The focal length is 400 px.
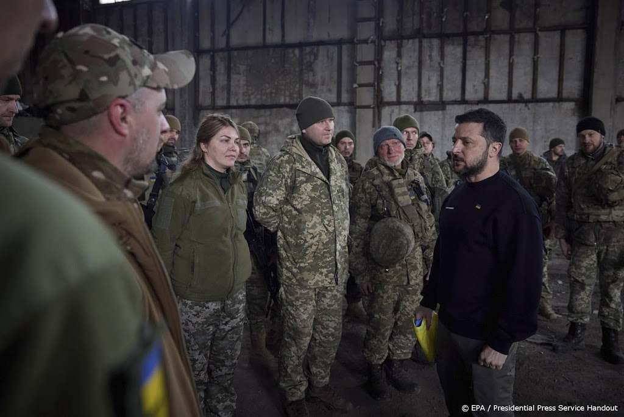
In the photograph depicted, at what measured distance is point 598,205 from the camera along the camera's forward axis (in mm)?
4215

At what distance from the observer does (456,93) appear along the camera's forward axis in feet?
33.1

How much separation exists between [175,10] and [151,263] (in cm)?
1254

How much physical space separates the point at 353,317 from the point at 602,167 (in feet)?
10.6

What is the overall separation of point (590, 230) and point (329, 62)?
808cm

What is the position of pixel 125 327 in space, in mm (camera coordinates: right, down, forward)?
(-207, 132, 447)

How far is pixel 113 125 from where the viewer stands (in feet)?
3.58

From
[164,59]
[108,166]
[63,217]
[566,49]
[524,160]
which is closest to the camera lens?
[63,217]

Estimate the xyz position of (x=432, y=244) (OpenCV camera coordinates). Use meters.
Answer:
(1.18, 0.35, 3.94)

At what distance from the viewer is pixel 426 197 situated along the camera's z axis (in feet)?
12.5

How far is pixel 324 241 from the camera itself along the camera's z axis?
3.11 metres

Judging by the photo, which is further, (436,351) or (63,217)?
(436,351)

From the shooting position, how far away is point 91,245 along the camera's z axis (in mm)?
428

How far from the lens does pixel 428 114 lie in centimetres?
1029

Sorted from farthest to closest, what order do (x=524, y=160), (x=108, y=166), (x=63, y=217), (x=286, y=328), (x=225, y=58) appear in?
(x=225, y=58)
(x=524, y=160)
(x=286, y=328)
(x=108, y=166)
(x=63, y=217)

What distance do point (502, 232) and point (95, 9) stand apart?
14.0 meters

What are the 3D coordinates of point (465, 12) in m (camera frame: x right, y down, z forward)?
(3.75, -4.77, 9.82)

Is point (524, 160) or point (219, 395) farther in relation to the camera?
point (524, 160)

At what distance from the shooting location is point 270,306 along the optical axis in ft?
14.2

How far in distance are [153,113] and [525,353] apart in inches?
169

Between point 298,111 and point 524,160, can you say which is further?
point 524,160

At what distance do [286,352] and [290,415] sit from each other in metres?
0.46

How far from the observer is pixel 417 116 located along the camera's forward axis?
10359mm
